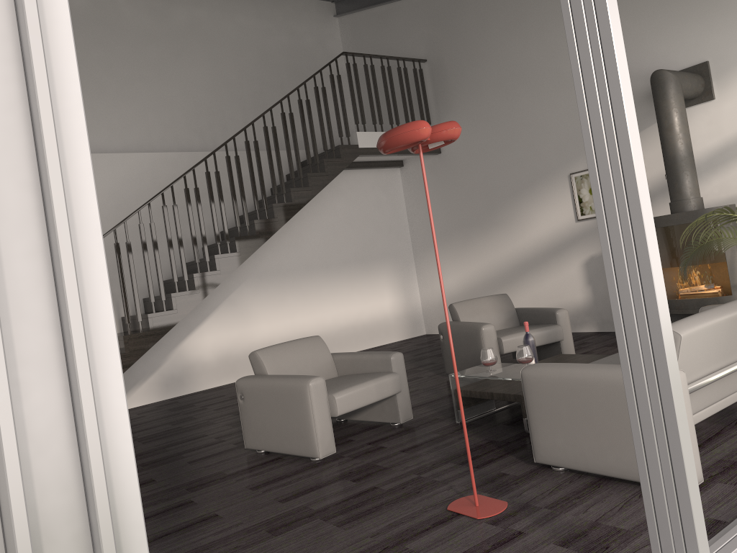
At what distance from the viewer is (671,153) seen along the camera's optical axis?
19.8 feet

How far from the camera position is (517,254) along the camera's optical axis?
848 centimetres

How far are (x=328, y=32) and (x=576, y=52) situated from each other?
31.5 ft

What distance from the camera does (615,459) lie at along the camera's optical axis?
2948 millimetres

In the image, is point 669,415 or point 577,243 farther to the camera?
point 577,243

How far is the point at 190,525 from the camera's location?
3.32 meters

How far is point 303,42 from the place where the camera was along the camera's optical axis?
34.8ft

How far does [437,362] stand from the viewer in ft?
23.7

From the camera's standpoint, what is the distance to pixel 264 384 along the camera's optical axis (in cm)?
435

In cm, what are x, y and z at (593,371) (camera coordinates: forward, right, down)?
(301, 106, 56)

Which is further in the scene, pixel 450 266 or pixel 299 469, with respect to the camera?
pixel 450 266

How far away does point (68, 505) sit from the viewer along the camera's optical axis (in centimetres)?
89

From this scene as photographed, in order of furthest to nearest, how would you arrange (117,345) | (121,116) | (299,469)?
(121,116), (299,469), (117,345)

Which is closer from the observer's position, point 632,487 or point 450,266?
point 632,487

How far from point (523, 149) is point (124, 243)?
16.7 feet

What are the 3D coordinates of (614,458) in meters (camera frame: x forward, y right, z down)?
(2.95, 1.14, 0.95)

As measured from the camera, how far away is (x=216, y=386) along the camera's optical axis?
8.02 meters

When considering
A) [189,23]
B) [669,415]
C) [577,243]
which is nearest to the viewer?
[669,415]

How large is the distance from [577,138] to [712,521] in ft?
18.8

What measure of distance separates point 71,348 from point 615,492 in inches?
106

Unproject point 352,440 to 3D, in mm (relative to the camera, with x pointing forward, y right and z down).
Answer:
(4483, -114, 1324)

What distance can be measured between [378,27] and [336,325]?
481cm

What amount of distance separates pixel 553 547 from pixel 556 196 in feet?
19.5
